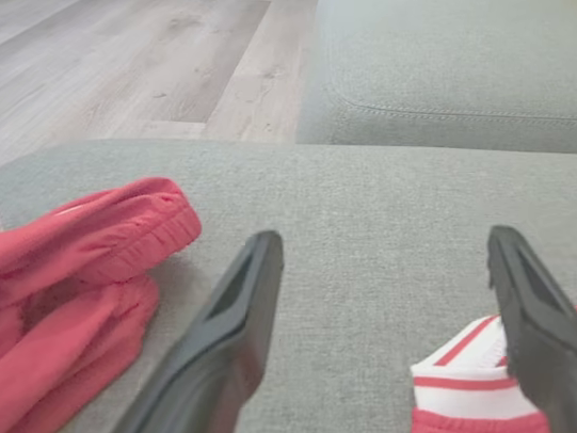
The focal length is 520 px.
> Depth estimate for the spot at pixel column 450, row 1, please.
782 mm.
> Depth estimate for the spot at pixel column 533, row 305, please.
77 mm.
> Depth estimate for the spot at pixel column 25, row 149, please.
1168 mm.
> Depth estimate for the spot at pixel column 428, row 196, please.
320 mm.
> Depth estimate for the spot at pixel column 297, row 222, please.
303 mm.
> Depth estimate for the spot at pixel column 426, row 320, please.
230 mm.
